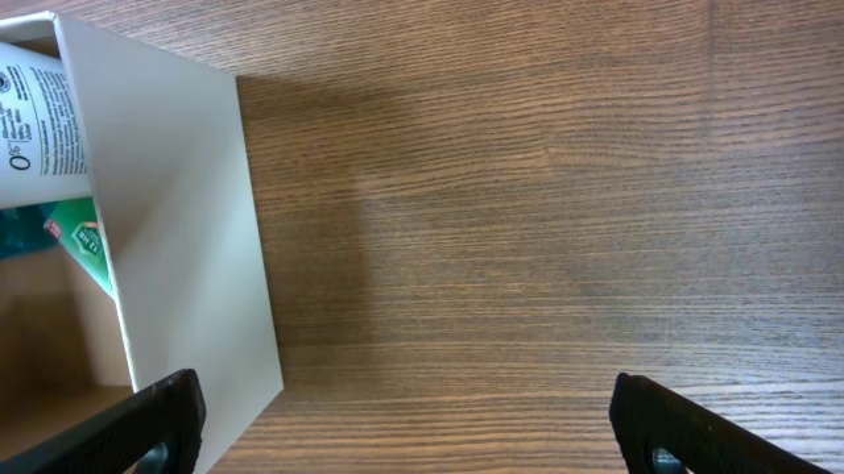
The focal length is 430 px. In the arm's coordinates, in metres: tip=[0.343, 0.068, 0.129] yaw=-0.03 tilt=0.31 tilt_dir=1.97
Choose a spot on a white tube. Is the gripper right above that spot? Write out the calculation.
White tube: at (42, 157)
Going straight down, the gripper lands at: (453, 262)
Gap right in the image ≈ -0.133 m
Gap up in the image ≈ 0.054 m
Image right, in the arm's axes = (cos(yaw), sin(yaw)) = (cos(-0.03), sin(-0.03)) = (1.000, -0.030)
Image up, in the arm's axes = (-sin(yaw), cos(yaw)) = (0.030, 1.000)
Move = gap right × image right + gap up × image up = -0.133 × (1.000, -0.030) + 0.054 × (0.030, 1.000) = (-0.131, 0.058) m
New position = tip + move = (0.343, 0.068) + (-0.131, 0.058) = (0.212, 0.126) m
Length of the move = √((-0.131)² + 0.058²) = 0.143 m
Lined up (within 0.02 m)? 0.143 ≥ 0.02, so no
